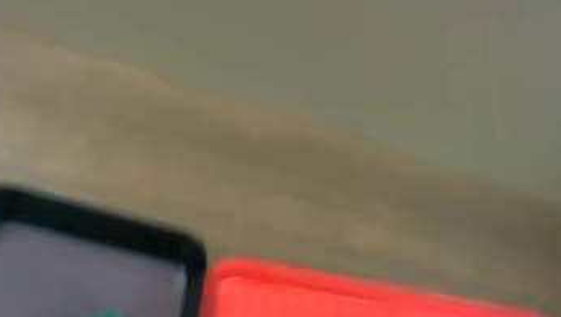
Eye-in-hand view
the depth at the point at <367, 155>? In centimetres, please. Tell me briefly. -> 65.8 cm, roughly.
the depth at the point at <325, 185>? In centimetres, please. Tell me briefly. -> 59.1 cm, roughly.
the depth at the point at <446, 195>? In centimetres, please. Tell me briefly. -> 66.1 cm, roughly.
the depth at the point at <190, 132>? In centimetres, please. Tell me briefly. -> 57.1 cm, roughly.
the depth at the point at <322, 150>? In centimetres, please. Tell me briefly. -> 63.3 cm, roughly.
